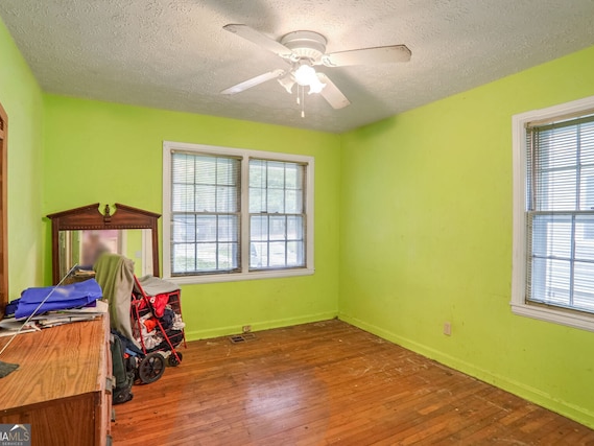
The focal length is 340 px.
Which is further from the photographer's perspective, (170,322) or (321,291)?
(321,291)

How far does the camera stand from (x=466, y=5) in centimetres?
186

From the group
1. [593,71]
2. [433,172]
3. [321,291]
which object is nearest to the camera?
[593,71]

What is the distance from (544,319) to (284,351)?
2300 millimetres

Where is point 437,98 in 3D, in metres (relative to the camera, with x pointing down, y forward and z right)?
(-1.19, 3.25, 1.35)

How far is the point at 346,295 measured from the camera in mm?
4622

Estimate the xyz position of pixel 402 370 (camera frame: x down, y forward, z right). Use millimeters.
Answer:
(1343, 3103, 962)

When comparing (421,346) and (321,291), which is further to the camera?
(321,291)

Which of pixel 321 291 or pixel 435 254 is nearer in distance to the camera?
pixel 435 254

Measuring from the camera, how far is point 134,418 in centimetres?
232

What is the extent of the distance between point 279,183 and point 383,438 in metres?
3.03

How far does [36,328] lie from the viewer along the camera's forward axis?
168cm

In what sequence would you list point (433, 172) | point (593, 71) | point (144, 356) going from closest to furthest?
1. point (593, 71)
2. point (144, 356)
3. point (433, 172)

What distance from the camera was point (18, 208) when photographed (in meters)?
2.30

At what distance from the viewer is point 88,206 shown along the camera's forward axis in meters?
3.32

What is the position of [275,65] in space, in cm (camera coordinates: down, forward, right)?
(-121, 261, -17)

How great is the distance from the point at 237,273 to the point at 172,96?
2.05 m

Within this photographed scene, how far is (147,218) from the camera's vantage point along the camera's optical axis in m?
3.59

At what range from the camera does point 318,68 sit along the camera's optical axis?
2626 mm

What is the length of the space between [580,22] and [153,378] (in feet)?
12.8

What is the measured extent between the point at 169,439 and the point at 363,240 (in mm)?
2966

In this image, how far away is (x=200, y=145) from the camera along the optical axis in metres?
3.83

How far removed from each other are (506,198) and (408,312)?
61.0 inches
